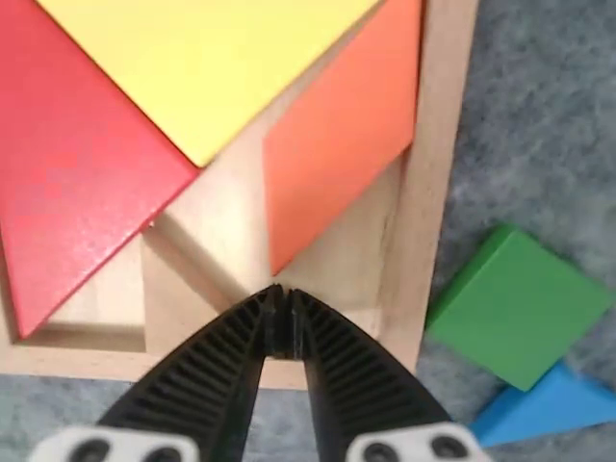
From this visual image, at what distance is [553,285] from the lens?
0.112m

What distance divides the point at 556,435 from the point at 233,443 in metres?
0.108

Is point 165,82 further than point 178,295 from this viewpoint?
No

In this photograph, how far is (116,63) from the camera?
0.312 ft

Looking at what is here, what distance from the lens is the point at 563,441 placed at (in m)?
0.139

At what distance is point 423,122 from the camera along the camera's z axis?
10.0cm

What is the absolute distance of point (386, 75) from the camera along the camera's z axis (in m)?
0.096

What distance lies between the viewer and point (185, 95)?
97mm

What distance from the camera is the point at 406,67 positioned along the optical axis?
0.313ft

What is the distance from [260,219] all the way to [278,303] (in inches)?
0.93

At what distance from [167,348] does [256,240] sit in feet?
0.132

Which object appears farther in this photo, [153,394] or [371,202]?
[371,202]

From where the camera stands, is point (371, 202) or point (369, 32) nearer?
point (369, 32)

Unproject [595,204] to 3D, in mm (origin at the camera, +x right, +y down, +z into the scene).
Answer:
(72, -7, 113)

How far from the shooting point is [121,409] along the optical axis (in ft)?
0.262

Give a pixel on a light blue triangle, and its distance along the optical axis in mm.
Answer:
(540, 408), 124 mm

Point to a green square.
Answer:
[516, 313]

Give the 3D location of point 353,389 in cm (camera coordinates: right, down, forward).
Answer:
(0.7, 3.2, 8.8)

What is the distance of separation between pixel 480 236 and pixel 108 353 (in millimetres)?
106
